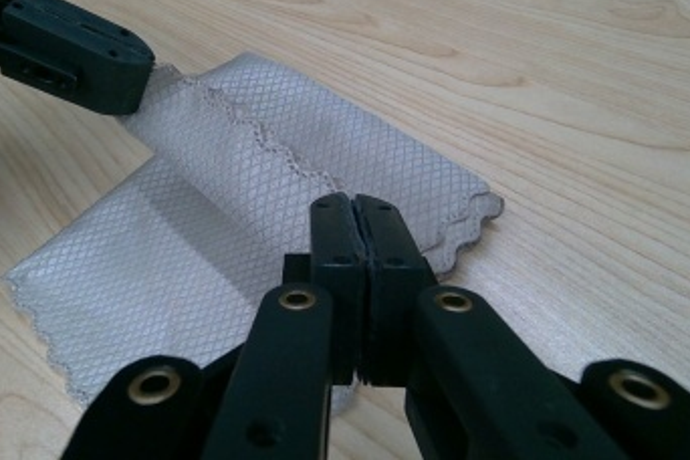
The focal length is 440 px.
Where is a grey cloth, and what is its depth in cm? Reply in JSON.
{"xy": [144, 283], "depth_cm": 16.3}
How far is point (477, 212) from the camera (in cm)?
13.3
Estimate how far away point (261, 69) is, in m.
0.175
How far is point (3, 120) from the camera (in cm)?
23.2
